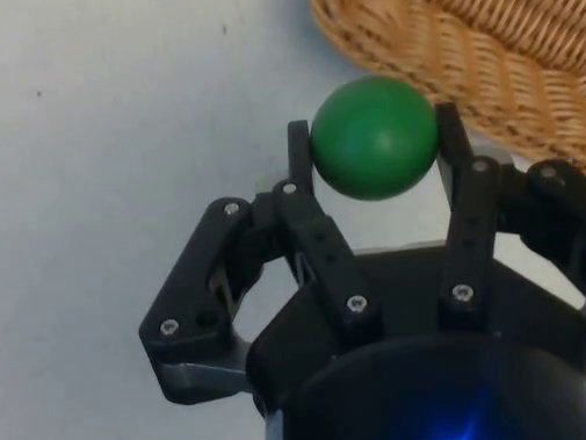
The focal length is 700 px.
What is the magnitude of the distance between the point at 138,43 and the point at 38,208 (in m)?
0.13

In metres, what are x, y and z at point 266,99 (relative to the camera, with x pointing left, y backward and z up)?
(0.015, -0.400, 0.068)

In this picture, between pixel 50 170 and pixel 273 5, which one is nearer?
pixel 273 5

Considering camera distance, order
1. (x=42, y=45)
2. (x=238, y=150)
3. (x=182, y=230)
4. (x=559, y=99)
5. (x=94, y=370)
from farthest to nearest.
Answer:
(x=94, y=370)
(x=182, y=230)
(x=238, y=150)
(x=42, y=45)
(x=559, y=99)

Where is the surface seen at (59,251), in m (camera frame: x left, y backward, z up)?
(0.153, -0.464, -0.021)

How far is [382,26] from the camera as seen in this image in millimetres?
327

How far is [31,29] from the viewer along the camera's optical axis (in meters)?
0.38

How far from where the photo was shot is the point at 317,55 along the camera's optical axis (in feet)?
1.26

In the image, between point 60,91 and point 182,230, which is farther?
point 182,230

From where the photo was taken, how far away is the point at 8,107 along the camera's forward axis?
16.10 inches

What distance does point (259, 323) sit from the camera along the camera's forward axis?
0.49 meters

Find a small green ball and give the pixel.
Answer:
(375, 139)

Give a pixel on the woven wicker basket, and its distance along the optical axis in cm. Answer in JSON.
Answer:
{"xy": [566, 105], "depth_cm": 35.9}

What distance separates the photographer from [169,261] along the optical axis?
1.530ft

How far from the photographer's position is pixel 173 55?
388 millimetres

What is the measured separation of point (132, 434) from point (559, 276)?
0.35 meters

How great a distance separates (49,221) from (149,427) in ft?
0.66

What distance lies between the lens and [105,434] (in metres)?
0.56

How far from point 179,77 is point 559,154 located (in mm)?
204
